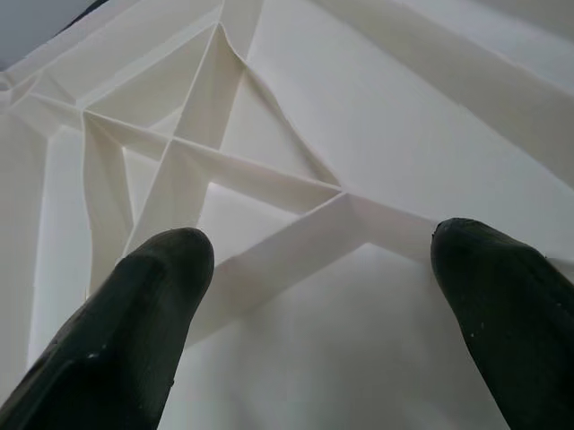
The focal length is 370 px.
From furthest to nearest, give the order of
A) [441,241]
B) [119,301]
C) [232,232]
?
[232,232] → [441,241] → [119,301]

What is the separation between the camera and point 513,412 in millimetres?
70

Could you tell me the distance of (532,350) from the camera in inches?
2.51

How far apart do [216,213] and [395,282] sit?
0.258 ft

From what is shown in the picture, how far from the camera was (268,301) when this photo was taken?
12.8 cm

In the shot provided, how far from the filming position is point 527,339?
0.212 feet

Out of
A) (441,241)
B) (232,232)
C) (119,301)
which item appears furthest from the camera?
(232,232)

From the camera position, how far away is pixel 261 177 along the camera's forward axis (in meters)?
0.143

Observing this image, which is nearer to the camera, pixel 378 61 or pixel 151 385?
pixel 151 385

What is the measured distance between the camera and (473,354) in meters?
0.083

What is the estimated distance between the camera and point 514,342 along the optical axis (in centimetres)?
6.8

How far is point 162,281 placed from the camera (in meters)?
0.070

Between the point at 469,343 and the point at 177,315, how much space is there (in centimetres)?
6.6

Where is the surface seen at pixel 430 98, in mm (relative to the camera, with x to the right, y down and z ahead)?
(53, -45, 146)

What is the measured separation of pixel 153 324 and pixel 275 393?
0.204ft

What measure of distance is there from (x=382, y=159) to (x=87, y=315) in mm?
110

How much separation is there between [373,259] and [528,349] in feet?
0.199

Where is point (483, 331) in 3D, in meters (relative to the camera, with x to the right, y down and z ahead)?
(0.040, 0.025, 0.077)

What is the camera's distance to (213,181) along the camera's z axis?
0.162 metres

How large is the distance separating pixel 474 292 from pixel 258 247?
0.067 metres

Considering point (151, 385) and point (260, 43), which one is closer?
point (151, 385)

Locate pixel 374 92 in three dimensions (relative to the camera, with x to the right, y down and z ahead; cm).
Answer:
(3.4, -5.1, 15.7)

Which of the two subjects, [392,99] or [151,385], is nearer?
[151,385]
